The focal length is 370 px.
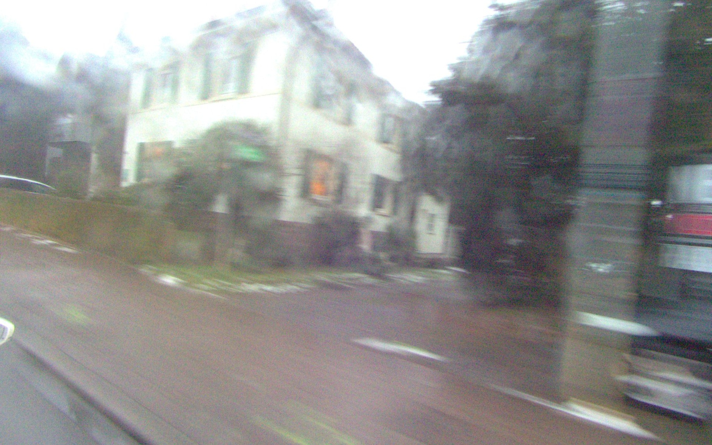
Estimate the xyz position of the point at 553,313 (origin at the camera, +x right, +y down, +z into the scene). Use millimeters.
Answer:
(3662, 1452, 6849)

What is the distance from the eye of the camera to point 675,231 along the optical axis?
5434 mm

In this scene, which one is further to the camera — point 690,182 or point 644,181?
point 644,181

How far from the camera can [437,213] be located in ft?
72.9

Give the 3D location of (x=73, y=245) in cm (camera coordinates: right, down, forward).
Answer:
(-678, 29, 874)

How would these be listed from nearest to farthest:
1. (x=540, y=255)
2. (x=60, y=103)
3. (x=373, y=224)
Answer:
(x=540, y=255)
(x=373, y=224)
(x=60, y=103)

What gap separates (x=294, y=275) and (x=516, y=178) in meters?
5.08

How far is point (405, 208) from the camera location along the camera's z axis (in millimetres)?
18533

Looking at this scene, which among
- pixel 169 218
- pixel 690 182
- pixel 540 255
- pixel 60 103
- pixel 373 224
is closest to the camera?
pixel 690 182

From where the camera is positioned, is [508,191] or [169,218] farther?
[169,218]

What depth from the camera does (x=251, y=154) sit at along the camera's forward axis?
722 centimetres

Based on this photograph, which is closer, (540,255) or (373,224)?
(540,255)

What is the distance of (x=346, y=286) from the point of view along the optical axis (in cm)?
891

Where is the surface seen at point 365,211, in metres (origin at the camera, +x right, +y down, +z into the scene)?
(0.35, -0.85, 15.49)

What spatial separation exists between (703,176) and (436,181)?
153 inches

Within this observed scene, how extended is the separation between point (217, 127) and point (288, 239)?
377 cm

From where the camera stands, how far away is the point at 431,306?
7904mm

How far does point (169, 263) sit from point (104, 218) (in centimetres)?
174

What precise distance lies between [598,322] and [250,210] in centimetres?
983

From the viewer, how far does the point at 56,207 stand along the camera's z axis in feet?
31.1

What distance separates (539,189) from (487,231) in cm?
165

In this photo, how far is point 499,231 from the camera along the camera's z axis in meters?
7.60

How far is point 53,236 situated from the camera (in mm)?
9564
